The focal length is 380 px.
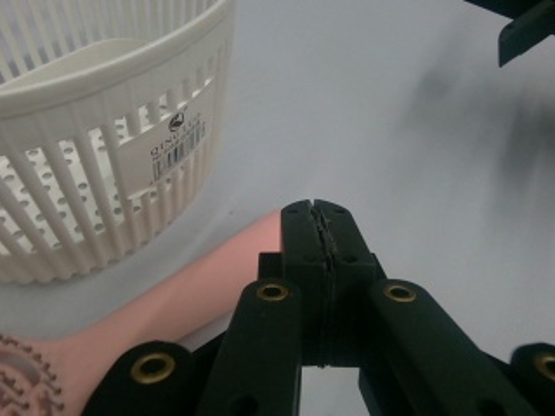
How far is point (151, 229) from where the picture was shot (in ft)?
0.560

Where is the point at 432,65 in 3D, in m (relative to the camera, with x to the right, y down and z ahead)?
(0.135, -0.125, 0.326)

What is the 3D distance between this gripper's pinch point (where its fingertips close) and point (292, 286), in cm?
4.2

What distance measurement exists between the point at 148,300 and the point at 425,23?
1.205ft

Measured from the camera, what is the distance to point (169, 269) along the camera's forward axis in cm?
17.9

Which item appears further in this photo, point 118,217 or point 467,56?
point 467,56

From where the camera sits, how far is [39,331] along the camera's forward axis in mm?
154

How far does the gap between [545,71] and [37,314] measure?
438 millimetres

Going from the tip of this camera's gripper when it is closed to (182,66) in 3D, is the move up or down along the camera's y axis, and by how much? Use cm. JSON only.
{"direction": "up", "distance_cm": 5.3}

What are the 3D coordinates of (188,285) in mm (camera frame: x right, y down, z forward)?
(-35, 31, 150)

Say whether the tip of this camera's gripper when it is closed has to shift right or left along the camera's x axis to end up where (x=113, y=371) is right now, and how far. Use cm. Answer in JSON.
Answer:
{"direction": "left", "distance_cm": 3.4}

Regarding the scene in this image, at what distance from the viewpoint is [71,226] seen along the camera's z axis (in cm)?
13.7

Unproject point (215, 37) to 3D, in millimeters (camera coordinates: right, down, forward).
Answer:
(-21, -59, 130)

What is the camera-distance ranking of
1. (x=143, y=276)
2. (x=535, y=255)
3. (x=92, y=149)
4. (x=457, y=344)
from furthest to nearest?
(x=535, y=255) → (x=143, y=276) → (x=92, y=149) → (x=457, y=344)

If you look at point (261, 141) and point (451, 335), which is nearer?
point (451, 335)

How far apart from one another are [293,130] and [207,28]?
132 millimetres

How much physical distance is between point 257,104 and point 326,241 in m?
0.190

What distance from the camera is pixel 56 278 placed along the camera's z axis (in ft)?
0.542

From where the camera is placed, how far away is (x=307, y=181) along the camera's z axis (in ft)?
0.743

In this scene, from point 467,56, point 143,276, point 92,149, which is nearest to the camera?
point 92,149

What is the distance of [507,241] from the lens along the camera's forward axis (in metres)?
0.225

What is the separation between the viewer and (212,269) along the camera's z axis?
15.4 cm

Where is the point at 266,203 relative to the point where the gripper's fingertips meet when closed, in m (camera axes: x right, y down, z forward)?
(-0.016, -0.010, 0.098)

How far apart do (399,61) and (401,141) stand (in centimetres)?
10.0

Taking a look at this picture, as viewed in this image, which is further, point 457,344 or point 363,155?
point 363,155

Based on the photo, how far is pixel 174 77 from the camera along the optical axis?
120mm

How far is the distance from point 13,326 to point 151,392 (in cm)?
13.8
